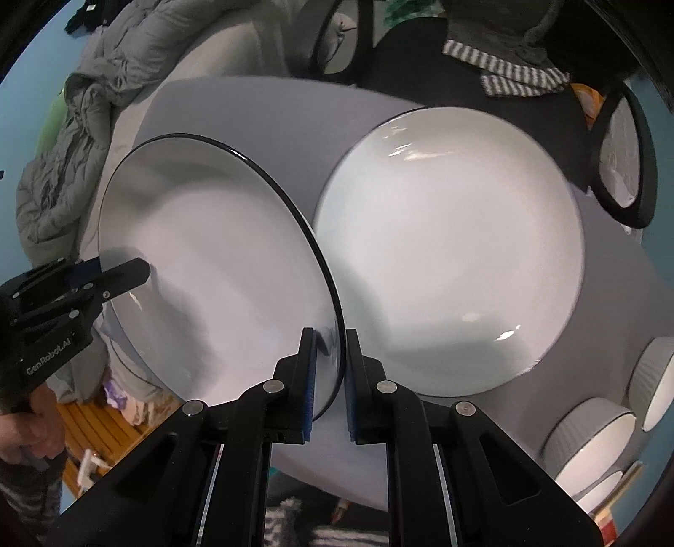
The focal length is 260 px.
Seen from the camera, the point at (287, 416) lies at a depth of 67 millimeters.
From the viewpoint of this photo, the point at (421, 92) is 346 millimeters away.
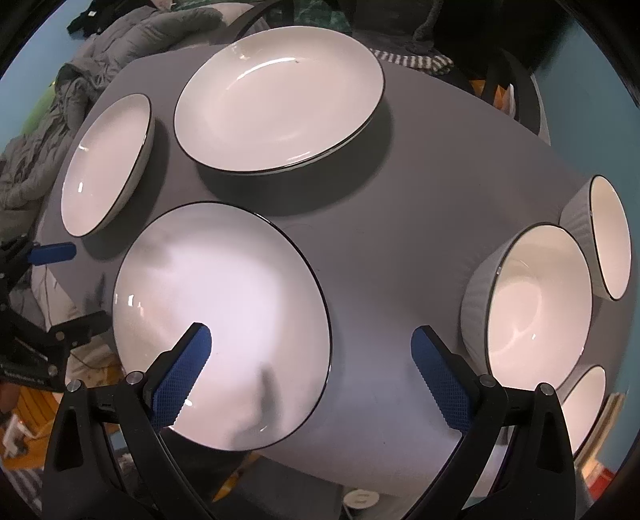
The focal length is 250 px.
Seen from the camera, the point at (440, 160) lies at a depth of 171 millimeters.
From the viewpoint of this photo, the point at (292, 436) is 160 millimeters away.
